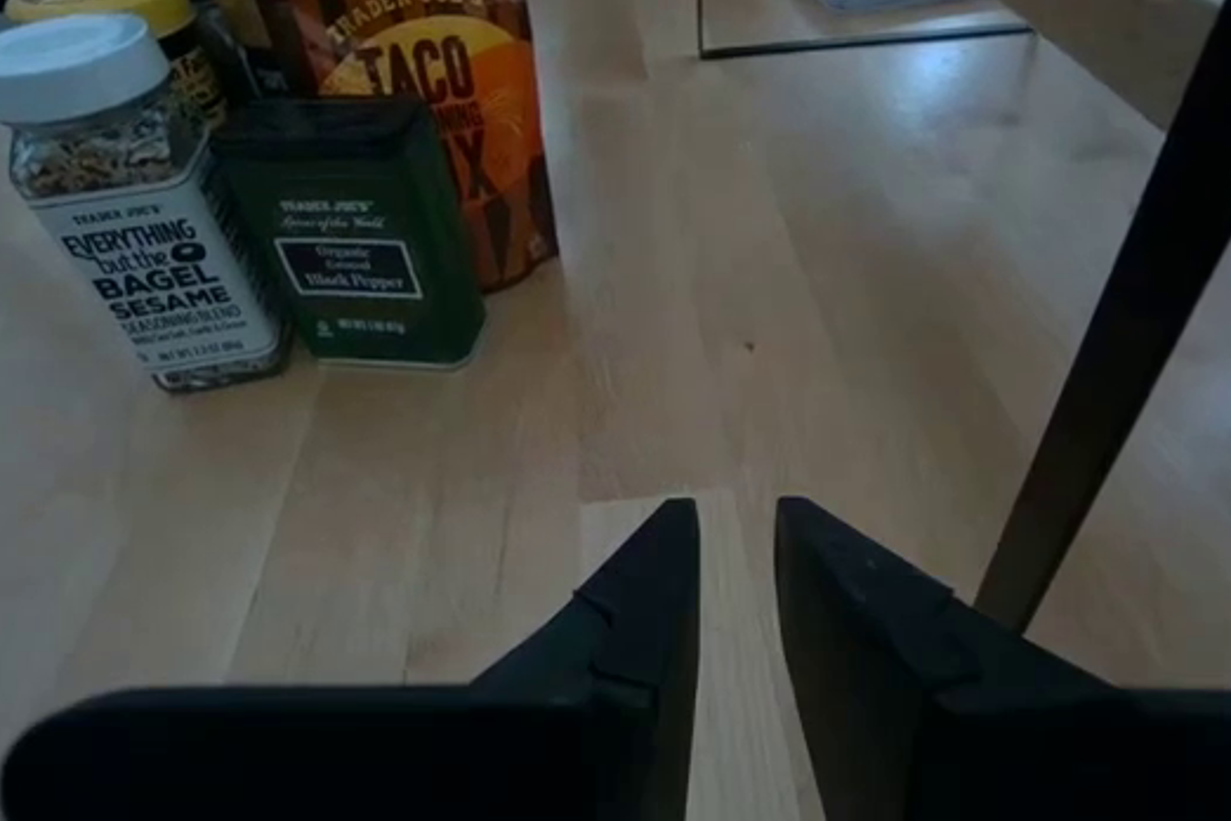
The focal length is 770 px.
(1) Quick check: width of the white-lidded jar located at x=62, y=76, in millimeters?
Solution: 48 mm
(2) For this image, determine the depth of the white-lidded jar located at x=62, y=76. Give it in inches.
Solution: 7.4 in
